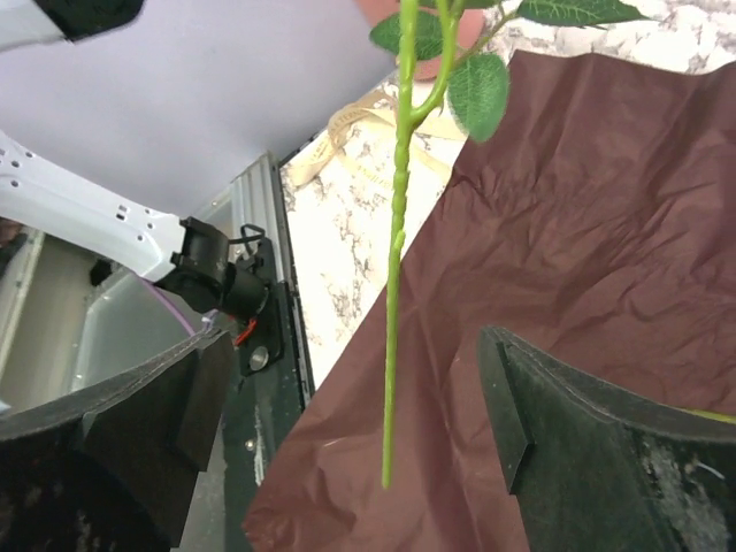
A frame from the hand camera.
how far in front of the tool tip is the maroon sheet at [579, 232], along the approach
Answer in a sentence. The approach-axis offset between the TCP and the maroon sheet at [579, 232] is 192 millimetres.
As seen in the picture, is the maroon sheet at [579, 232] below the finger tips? No.
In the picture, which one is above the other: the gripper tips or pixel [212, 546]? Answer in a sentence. The gripper tips appear above pixel [212, 546] in the picture.
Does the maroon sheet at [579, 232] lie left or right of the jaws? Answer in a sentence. Aligning the TCP with the maroon sheet at [579, 232] requires a shift to the right.
